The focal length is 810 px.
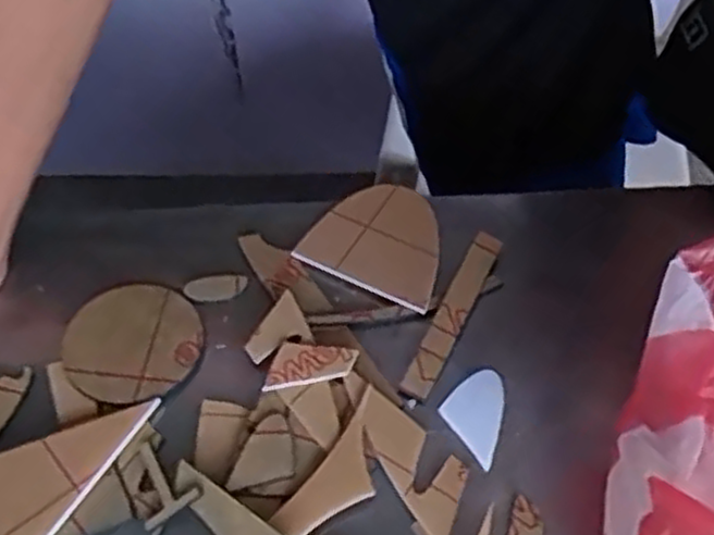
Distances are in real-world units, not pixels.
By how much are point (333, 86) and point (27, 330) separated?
3.127ft

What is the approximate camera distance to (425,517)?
380 mm

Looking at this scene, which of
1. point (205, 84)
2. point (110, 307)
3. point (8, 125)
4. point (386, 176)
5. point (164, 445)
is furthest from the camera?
point (205, 84)

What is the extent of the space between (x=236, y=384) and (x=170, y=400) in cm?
3.4

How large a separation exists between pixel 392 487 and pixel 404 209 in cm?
16.9

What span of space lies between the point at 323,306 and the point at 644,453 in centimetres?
19.0

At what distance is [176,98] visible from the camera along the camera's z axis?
1.319 metres

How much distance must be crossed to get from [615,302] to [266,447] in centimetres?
24.1

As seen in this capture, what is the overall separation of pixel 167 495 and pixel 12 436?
86mm

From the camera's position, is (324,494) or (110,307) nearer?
(324,494)

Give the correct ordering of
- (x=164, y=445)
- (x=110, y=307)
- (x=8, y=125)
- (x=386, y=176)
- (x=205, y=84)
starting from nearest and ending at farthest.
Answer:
(x=8, y=125), (x=164, y=445), (x=110, y=307), (x=386, y=176), (x=205, y=84)

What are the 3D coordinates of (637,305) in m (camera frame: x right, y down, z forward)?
(0.174, 0.023, 0.497)

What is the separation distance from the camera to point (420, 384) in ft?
1.371

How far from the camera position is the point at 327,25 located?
1.258 metres

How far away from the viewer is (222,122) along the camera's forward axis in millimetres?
1377

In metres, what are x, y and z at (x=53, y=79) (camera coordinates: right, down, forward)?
(-0.133, -0.083, 0.358)

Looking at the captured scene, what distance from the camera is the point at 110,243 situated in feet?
1.547

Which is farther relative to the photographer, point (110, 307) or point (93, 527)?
point (110, 307)

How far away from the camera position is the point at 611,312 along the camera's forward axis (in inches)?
19.68

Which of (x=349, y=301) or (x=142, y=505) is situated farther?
(x=349, y=301)

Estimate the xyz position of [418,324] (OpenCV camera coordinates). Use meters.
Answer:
(0.034, 0.032, 0.445)

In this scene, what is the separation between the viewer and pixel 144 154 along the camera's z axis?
1.361 meters

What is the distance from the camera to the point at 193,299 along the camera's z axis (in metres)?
0.450
